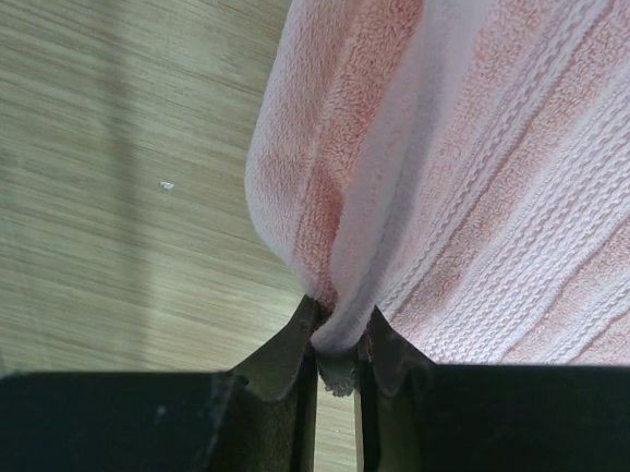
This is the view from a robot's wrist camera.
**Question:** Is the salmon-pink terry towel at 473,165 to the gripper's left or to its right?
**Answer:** Right, judging by the image.

